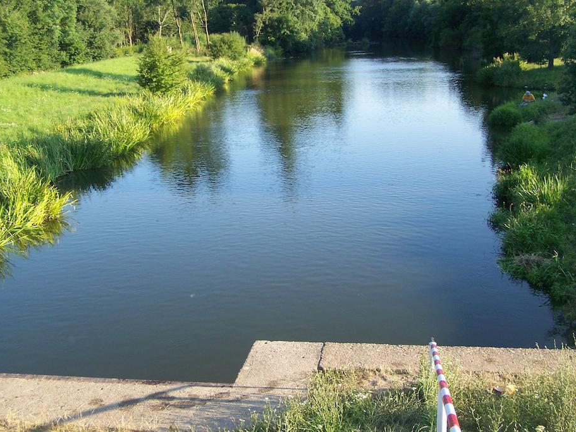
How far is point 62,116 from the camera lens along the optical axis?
21.2 meters

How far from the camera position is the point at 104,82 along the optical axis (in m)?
31.7

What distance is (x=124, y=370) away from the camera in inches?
293

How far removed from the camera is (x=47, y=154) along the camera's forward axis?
16252 mm

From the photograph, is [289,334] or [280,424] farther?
[289,334]

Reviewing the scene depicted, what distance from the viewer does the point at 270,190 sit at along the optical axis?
14.8 meters

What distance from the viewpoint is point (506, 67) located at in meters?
31.8

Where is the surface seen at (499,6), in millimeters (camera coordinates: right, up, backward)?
(12800, 12646, -35188)

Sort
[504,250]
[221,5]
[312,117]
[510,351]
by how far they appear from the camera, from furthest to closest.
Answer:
1. [221,5]
2. [312,117]
3. [504,250]
4. [510,351]

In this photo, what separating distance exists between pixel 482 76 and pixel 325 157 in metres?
19.1

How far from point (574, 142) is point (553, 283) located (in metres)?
6.30

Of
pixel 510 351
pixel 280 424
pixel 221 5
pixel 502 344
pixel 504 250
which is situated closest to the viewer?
pixel 280 424

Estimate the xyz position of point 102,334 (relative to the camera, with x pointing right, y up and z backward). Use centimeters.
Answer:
(-266, -170, -835)

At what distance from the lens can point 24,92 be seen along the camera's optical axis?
27.1 metres

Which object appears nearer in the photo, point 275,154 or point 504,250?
point 504,250

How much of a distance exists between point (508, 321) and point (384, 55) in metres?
54.5

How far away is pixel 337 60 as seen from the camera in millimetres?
56540

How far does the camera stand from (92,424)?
5.19 meters

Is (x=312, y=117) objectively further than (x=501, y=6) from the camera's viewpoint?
No

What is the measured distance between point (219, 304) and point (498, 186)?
24.6 feet

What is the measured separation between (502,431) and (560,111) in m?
17.5

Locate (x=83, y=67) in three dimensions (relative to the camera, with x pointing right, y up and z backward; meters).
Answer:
(-13.75, 9.93, -39.22)

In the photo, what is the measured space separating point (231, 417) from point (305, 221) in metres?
7.45
